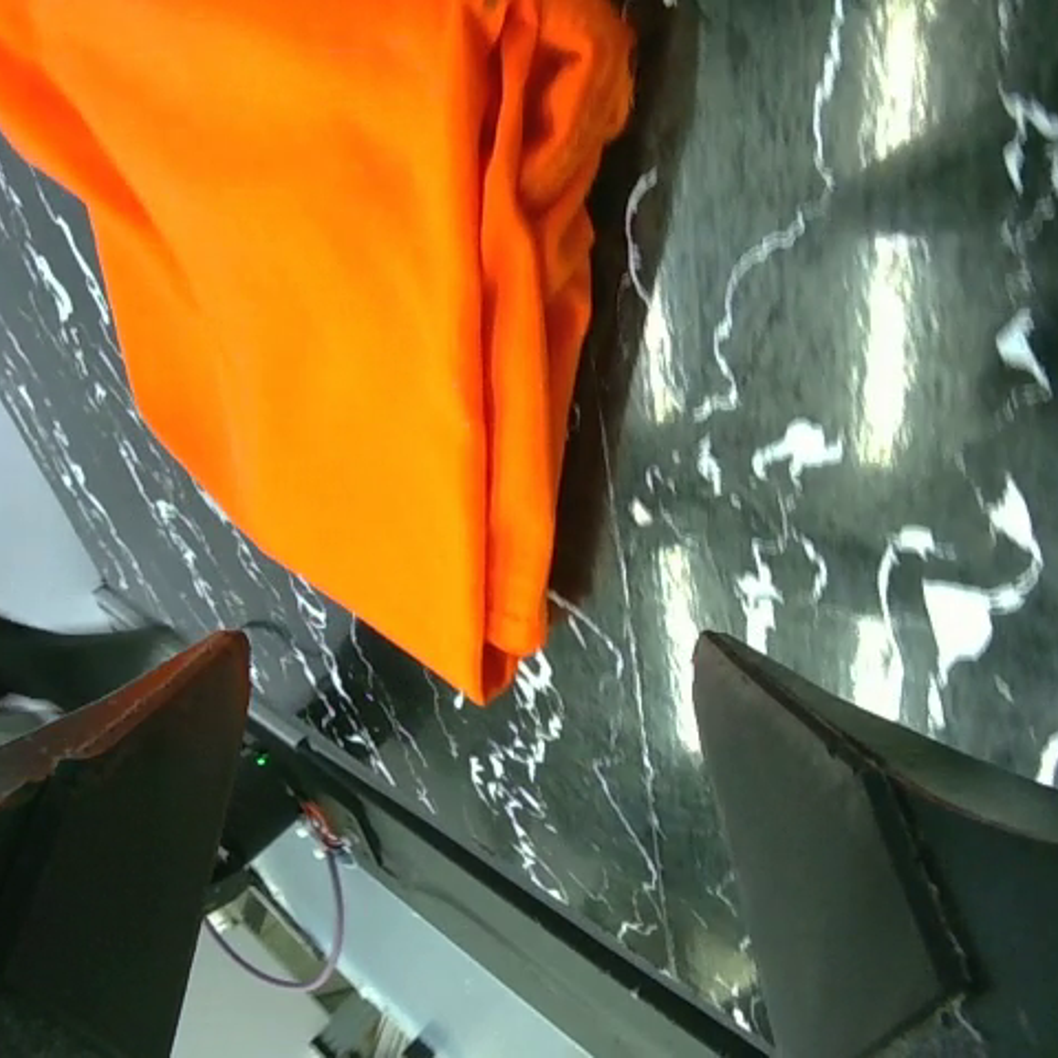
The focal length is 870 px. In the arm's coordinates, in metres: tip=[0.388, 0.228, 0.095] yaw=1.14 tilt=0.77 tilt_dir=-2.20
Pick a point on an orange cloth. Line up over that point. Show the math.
Orange cloth: pixel (333, 192)
Spot straight below the gripper: (732, 436)
Gap right in the image ≈ -0.086 m
Gap up in the image ≈ 0.045 m
Image right, in the arm's axes = (cos(yaw), sin(yaw)) = (cos(1.14), sin(1.14)) = (0.418, 0.909)
Image up, in the arm's axes = (-sin(yaw), cos(yaw)) = (-0.909, 0.418)
Move = gap right · image right + gap up · image up = -0.086 · (0.418, 0.909) + 0.045 · (-0.909, 0.418) = (-0.077, -0.059) m
Target = tip + move = (0.388, 0.228) + (-0.077, -0.059) = (0.311, 0.169) m
Distance to move = √((-0.077)² + (-0.059)²) = 0.097 m
Lined up before moving (within 0.02 m)? 0.097 ≥ 0.02, so no
